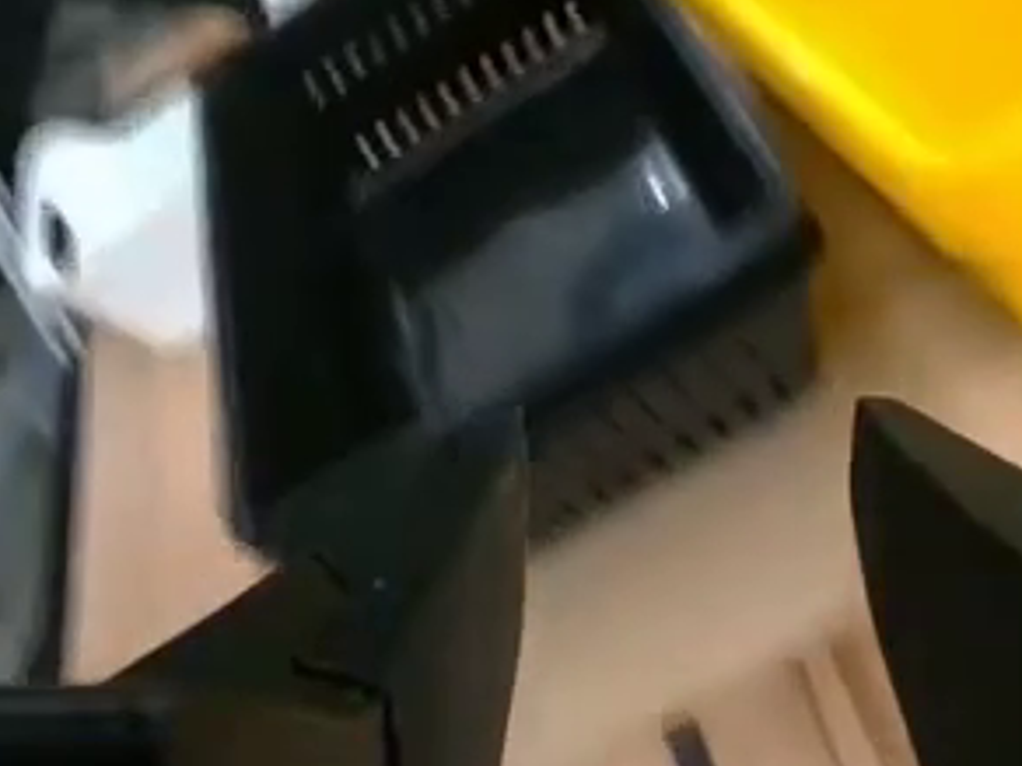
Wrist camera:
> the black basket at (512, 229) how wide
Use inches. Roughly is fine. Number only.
4
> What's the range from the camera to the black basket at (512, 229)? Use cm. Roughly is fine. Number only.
28
